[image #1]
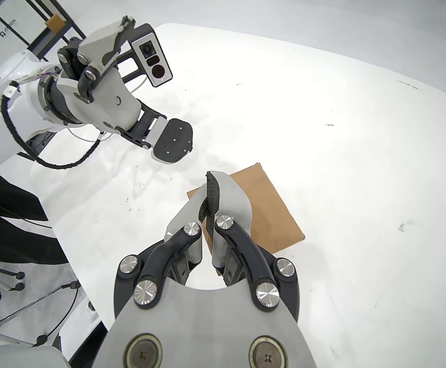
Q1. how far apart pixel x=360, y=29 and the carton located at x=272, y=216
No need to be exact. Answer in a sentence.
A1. In the real scene, pixel x=360, y=29 and the carton located at x=272, y=216 are separated by 1775mm, point to point.

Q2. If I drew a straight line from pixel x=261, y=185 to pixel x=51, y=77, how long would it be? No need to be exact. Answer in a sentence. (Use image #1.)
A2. The 3D distance between pixel x=261, y=185 and pixel x=51, y=77 comes to 252mm.

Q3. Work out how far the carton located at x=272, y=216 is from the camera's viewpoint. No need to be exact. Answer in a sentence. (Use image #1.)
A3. The z-distance from the camera to the carton located at x=272, y=216 is 149mm.

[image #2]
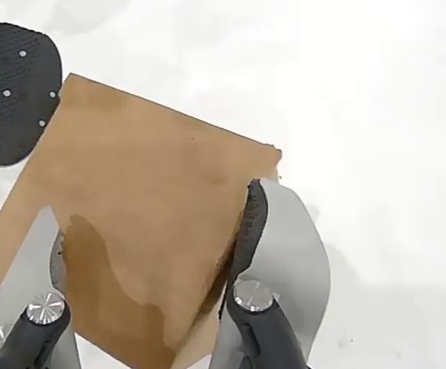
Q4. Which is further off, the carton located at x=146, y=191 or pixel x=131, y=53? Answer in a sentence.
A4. Of the carton located at x=146, y=191 and pixel x=131, y=53, the one with the larger depth is pixel x=131, y=53.

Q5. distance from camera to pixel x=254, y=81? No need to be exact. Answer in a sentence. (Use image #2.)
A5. From the lens, pixel x=254, y=81 is about 222mm away.

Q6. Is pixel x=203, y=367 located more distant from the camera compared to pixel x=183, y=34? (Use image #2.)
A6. Nope.

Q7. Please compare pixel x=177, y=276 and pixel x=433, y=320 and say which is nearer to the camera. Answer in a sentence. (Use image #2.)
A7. Comparing pixel x=177, y=276 with pixel x=433, y=320, the nearer to the camera is pixel x=177, y=276.

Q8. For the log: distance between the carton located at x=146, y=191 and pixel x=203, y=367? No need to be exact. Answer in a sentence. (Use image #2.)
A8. Going straight from the carton located at x=146, y=191 to pixel x=203, y=367 covers 108mm.

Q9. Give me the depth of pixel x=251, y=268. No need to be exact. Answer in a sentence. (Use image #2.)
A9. Pixel x=251, y=268 has a depth from the camera of 95mm.

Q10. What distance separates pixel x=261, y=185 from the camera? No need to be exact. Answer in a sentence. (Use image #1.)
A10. In camera coordinates, pixel x=261, y=185 has a depth of 160mm.

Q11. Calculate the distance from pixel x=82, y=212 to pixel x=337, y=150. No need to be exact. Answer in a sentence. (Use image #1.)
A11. Pixel x=82, y=212 and pixel x=337, y=150 are 452mm apart.

